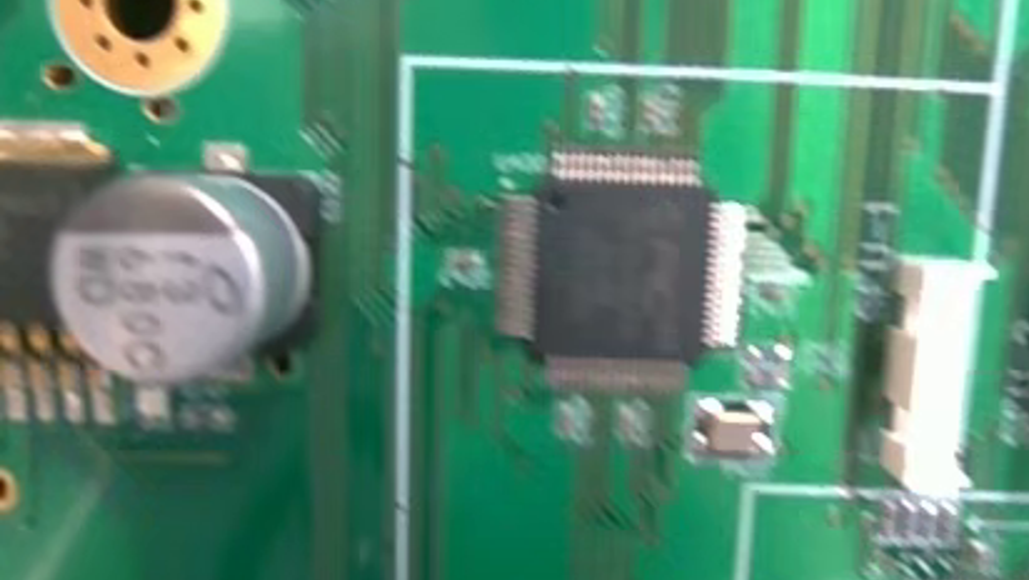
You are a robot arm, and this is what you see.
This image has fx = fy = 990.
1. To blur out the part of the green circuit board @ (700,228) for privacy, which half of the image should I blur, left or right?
Right.
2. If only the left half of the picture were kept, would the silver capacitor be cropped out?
No.
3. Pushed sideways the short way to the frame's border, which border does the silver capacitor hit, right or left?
Left.
